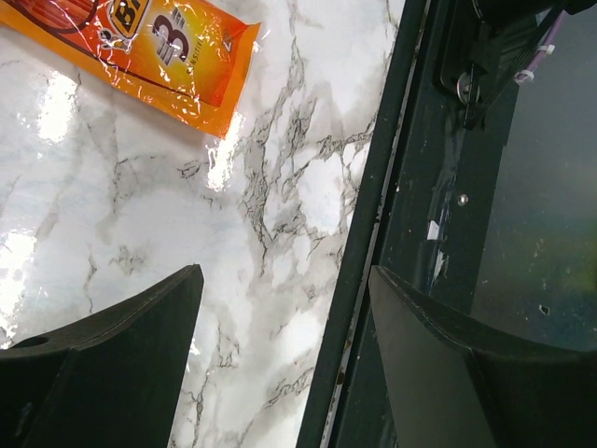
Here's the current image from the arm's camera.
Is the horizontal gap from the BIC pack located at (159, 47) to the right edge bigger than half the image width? yes
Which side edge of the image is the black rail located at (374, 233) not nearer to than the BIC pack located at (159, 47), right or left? left
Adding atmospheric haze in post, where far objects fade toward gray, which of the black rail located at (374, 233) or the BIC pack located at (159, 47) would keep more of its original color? the BIC pack
